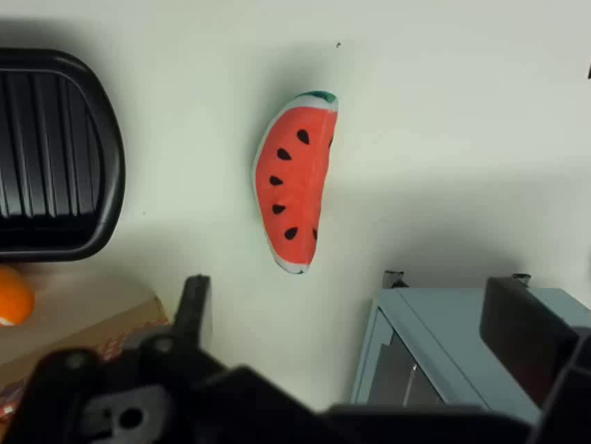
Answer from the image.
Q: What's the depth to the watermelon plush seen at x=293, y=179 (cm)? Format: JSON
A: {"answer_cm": 37.5}
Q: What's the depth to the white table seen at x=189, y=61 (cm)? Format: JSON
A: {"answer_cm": 36.3}
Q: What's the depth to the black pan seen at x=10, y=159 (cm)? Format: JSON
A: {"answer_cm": 35.5}
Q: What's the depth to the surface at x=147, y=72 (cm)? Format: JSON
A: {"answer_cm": 35.9}
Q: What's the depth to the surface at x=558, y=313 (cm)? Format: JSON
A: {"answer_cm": 45.3}
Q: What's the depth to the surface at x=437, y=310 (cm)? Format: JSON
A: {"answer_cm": 43.1}
